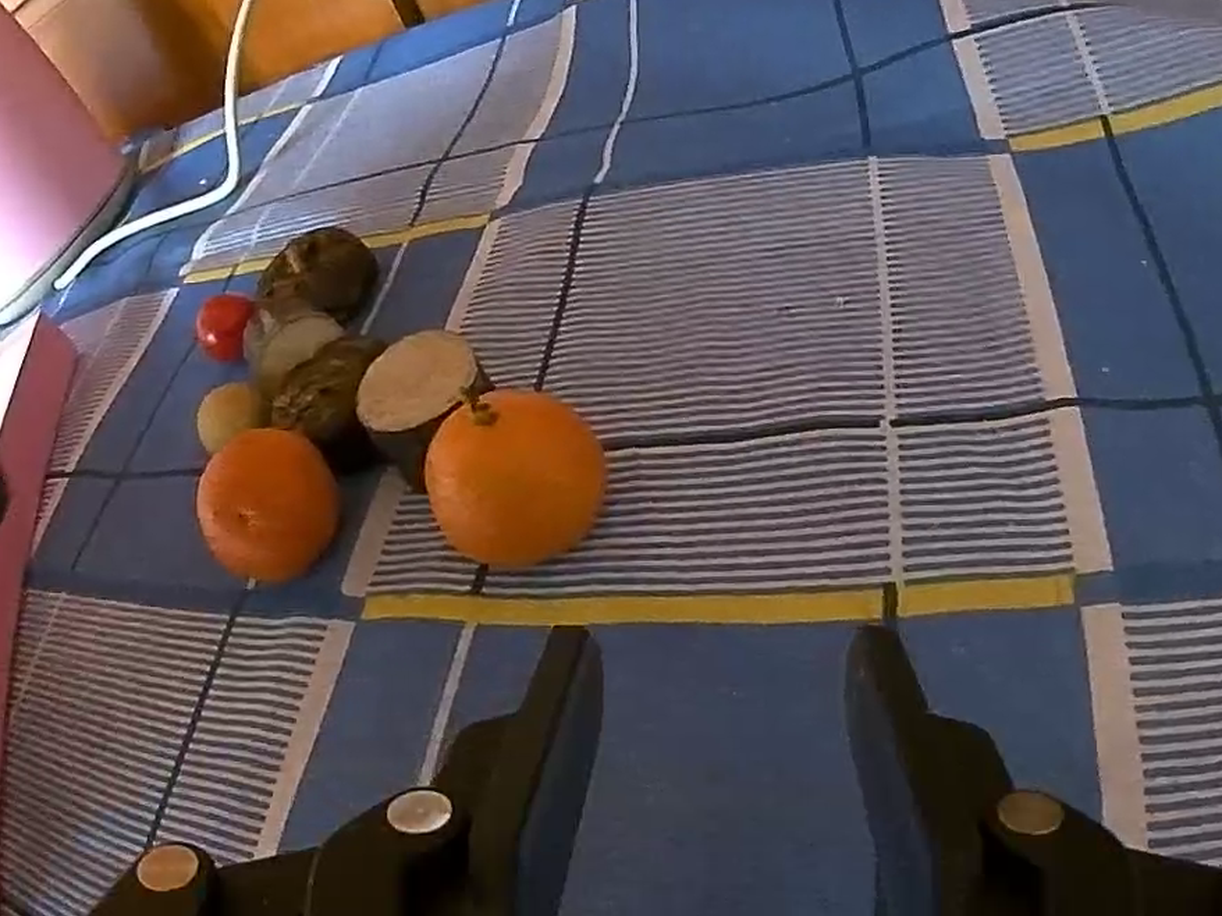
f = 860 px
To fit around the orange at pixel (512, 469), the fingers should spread 40 mm.
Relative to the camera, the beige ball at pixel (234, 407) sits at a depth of 230 mm.
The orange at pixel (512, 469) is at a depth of 174 mm.
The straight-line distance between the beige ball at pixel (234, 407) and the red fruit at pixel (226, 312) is 61 mm.
